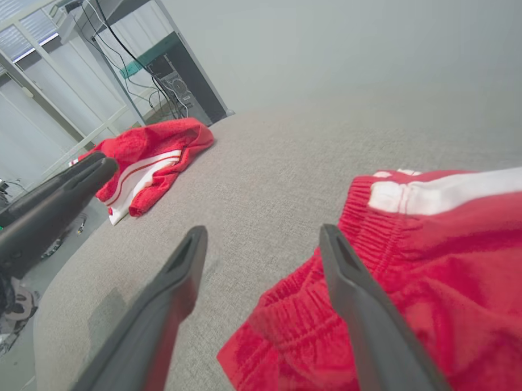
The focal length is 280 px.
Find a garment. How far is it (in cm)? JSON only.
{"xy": [154, 150], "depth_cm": 42.2}
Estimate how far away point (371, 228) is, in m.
0.125
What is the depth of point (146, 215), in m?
0.369
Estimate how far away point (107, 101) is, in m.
2.378
